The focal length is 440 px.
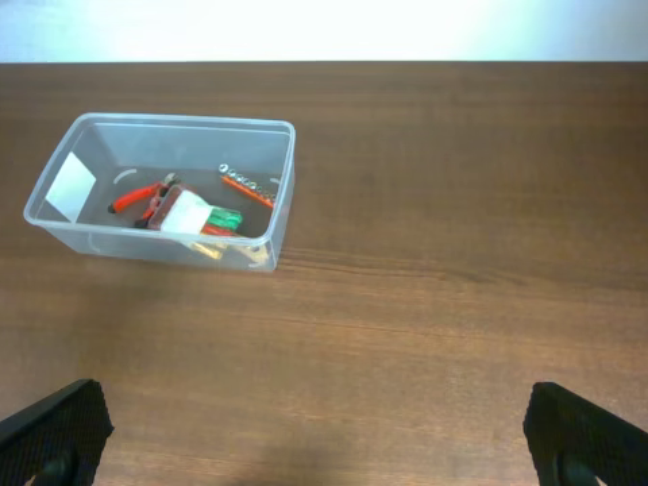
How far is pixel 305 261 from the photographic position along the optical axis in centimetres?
58.0

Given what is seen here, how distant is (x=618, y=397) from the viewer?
47.5cm

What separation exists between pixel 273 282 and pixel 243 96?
14.32 inches

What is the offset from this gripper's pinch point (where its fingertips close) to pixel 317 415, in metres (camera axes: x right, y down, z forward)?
(-0.004, 0.155, 0.386)

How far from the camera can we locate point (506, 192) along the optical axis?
0.618 m

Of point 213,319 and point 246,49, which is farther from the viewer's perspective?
point 246,49

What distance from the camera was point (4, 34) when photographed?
791mm

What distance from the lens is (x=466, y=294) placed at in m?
0.543

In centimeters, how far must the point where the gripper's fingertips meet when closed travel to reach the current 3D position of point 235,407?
43.4

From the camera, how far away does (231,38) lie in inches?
30.29

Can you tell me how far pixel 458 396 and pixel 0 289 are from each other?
608 mm

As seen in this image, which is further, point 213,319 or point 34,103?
point 34,103

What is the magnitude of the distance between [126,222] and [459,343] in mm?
483

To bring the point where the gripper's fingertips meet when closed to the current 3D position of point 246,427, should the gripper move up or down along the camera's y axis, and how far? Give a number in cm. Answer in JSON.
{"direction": "down", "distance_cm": 16.8}

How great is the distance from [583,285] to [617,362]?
0.095 m

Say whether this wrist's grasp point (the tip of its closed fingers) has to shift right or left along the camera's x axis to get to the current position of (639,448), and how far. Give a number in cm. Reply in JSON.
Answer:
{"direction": "right", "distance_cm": 4.9}

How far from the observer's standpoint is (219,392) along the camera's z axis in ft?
1.639

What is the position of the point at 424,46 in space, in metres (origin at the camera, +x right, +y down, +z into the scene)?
(0.171, -0.335, 0.748)

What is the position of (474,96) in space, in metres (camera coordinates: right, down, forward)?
(0.245, -0.239, 0.717)

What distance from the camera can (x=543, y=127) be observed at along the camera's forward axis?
2.216ft

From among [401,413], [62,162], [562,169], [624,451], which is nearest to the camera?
[624,451]

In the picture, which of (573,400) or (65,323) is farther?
(65,323)

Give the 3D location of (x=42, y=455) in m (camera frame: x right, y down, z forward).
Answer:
(-0.048, 0.036, 0.073)

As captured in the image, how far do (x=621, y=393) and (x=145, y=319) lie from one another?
0.557 m

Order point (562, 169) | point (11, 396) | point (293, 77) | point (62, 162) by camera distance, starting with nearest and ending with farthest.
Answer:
point (11, 396) < point (62, 162) < point (562, 169) < point (293, 77)

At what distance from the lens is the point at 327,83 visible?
758mm

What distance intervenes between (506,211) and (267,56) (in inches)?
19.74
